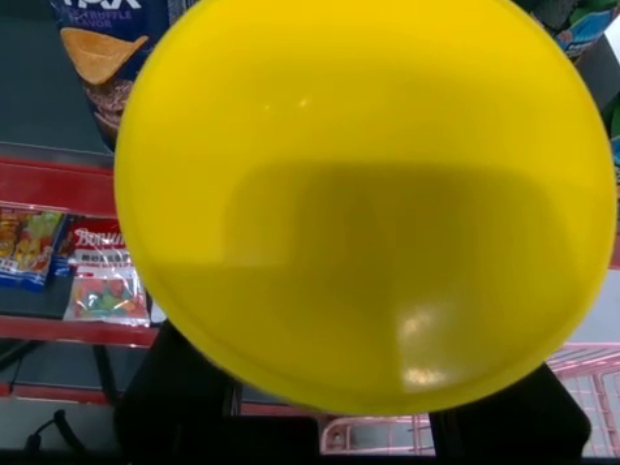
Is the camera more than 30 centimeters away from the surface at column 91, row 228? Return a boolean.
true
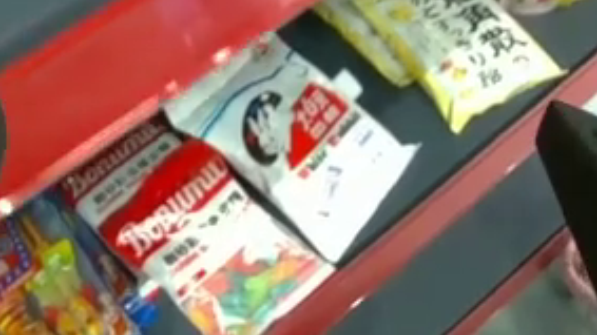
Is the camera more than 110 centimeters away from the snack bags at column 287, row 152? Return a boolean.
false
